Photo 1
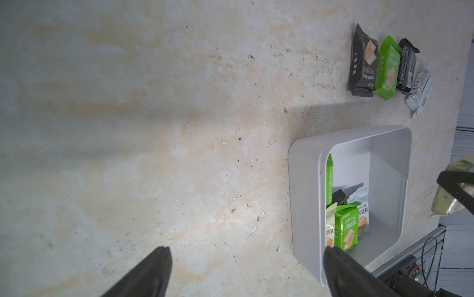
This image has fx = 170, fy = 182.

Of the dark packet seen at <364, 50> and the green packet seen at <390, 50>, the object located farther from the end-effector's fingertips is the green packet.
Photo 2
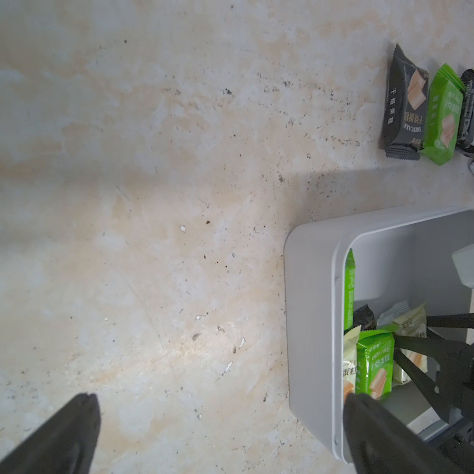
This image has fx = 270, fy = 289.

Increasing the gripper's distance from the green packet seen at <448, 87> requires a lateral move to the left.
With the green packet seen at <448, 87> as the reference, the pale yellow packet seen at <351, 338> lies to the left in the picture.
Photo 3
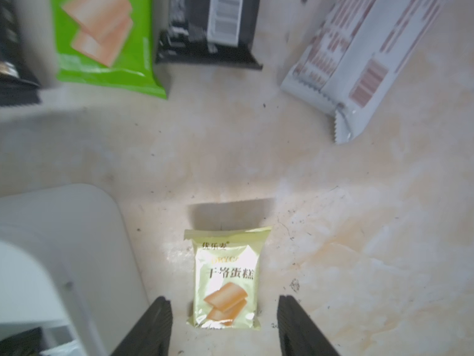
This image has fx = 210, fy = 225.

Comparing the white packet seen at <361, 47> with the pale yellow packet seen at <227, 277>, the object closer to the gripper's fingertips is the pale yellow packet.
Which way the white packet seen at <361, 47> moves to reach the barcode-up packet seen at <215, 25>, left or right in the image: left.
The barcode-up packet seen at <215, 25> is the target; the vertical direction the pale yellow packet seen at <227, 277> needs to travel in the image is up.
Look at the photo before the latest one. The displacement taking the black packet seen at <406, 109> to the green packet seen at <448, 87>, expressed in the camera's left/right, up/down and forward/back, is 5.9 cm to the right, 3.1 cm up and 2.2 cm forward.
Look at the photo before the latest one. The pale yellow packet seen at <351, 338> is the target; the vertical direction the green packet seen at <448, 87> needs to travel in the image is down.
